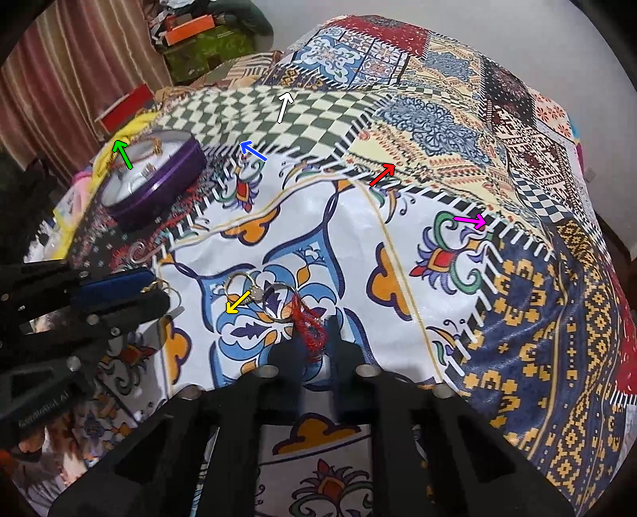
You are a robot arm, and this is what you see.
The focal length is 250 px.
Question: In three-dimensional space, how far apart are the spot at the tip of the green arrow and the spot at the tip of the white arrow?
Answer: 35.9 cm.

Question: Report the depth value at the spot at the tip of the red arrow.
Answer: 14.9 cm.

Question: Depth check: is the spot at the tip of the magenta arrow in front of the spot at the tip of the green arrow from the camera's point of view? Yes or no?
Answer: Yes.

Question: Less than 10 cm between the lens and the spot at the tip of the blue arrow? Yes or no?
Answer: No.

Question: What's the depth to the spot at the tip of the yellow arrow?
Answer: 13.1 cm.

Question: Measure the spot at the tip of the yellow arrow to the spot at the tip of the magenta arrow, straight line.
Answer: 15.8 cm.

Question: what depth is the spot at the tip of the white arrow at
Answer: 21.0 cm.

